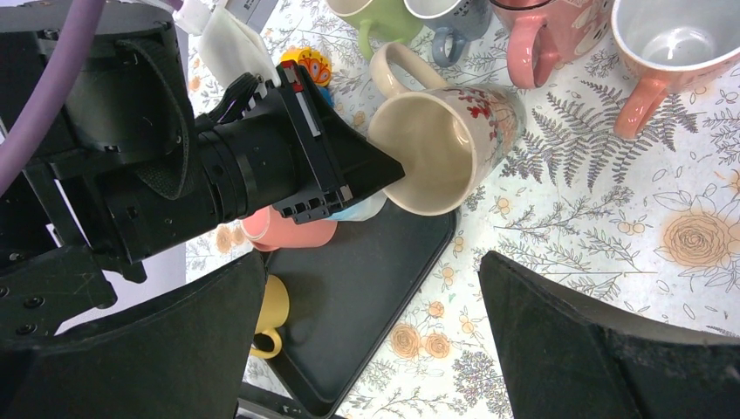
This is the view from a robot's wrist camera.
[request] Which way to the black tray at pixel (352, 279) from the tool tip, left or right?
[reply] left
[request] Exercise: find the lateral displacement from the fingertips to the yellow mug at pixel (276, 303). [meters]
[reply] 0.14 meters left
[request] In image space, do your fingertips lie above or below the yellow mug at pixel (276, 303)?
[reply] above
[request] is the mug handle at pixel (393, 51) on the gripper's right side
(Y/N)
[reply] Y
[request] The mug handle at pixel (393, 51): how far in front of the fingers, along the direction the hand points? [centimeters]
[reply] around 21 centimeters
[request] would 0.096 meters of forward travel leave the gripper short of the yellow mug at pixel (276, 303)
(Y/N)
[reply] Y
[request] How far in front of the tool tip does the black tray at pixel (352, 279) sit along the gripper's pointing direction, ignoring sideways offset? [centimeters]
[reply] around 16 centimeters
